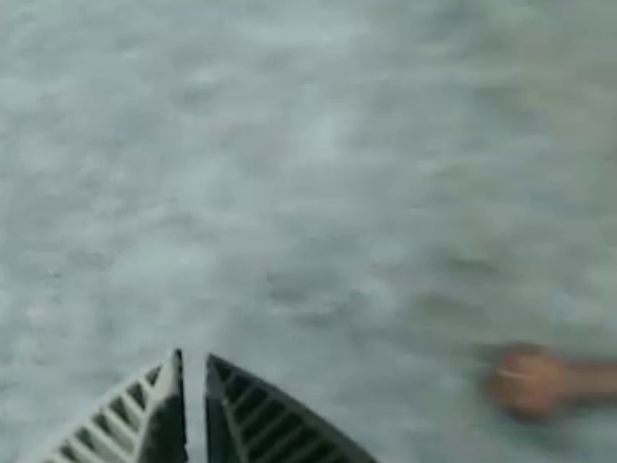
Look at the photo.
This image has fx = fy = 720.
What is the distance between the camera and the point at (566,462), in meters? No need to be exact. Roughly 0.18 m
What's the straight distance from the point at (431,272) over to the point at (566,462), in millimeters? Roughly 56 mm
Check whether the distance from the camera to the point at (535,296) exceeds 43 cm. Nope
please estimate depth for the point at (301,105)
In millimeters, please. Roughly 186 mm
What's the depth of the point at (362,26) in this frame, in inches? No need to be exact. Roughly 8 in
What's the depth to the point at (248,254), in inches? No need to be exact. Roughly 7 in
